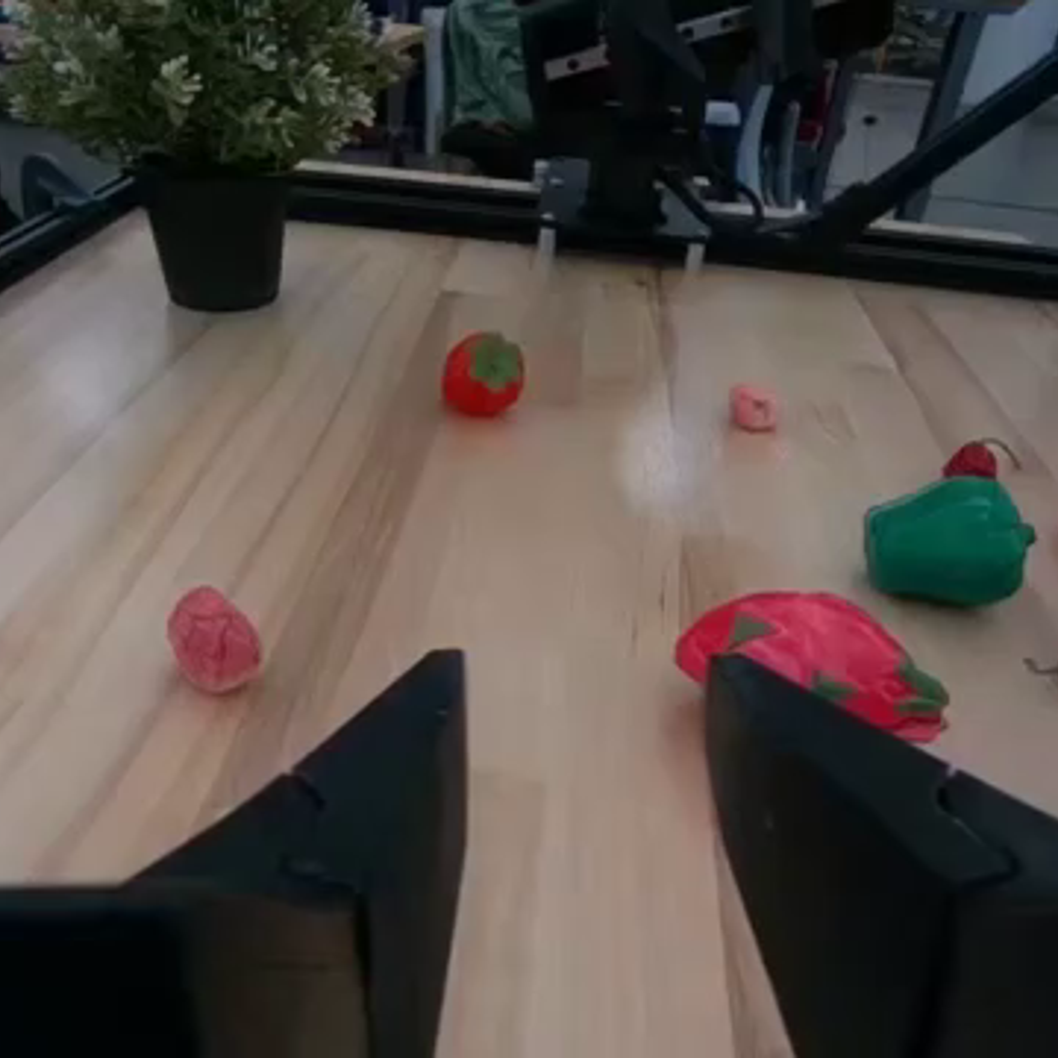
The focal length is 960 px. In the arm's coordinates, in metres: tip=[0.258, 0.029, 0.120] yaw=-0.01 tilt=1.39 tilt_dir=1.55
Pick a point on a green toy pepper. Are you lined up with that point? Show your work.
Green toy pepper: at (950, 542)
Where the gripper would land if lowered straight down: below the image
Gap right in the image: about 0.158 m
Gap up in the image: about 0.211 m
Image right, in the arm's axes = (cos(yaw), sin(yaw)) = (cos(-0.01), sin(-0.01)) = (1.000, -0.010)
Image up, in the arm's axes = (-sin(yaw), cos(yaw)) = (0.010, 1.000)
Move = gap right * image right + gap up * image up = 0.158 * (1.000, -0.010) + 0.211 * (0.010, 1.000) = (0.160, 0.209) m
New position = tip + move = (0.258, 0.029) + (0.160, 0.209) = (0.418, 0.238) m
Length of the move = sqrt(0.160^2 + 0.209^2) = 0.263 m
Lined up (within 0.02 m)? 0.263 >= 0.02, so no
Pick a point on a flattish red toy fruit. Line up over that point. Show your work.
Flattish red toy fruit: at (821, 648)
Where the gripper would land if lowered straight down: below the image
Gap right in the image: about 0.088 m
Gap up in the image: about 0.134 m
Image right, in the arm's axes = (cos(yaw), sin(yaw)) = (cos(-0.01), sin(-0.01)) = (1.000, -0.010)
Image up, in the arm's axes = (-sin(yaw), cos(yaw)) = (0.010, 1.000)
Move = gap right * image right + gap up * image up = 0.088 * (1.000, -0.010) + 0.134 * (0.010, 1.000) = (0.089, 0.133) m
New position = tip + move = (0.258, 0.029) + (0.089, 0.133) = (0.347, 0.162) m
Length of the move = sqrt(0.089^2 + 0.133^2) = 0.160 m
Lined up to begin with (within 0.02 m)? 0.160 >= 0.02, so no
